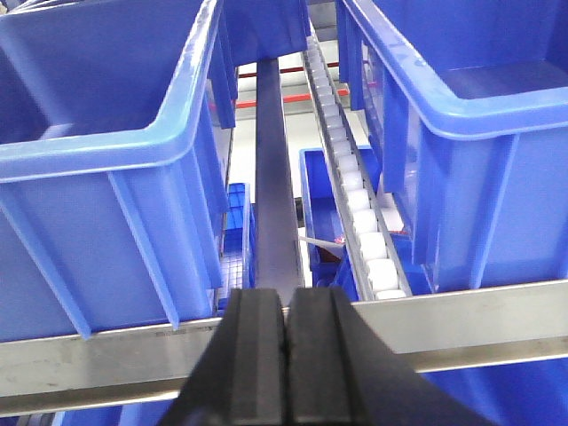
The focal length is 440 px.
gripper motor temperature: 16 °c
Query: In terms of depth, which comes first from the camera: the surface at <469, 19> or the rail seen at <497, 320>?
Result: the rail seen at <497, 320>
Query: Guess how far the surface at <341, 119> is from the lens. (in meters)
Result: 0.615 m
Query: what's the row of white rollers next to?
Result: the white rollers are next to the blue bin on the right.
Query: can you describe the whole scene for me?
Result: blue plastic bins sit on either side of a metal frame, with a dark bar and a strip of white rollers running between them. more blue plastic can be seen below through the gaps in the frame. the dark fingers of a gripper poke in at the bottom of the view.
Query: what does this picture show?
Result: it shows blue plastic bins around a metal frame with a strip of white rollers, with dark gripper fingers at the bottom edge.
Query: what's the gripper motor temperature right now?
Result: 16 °c
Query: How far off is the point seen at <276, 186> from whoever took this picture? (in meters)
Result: 0.448 m
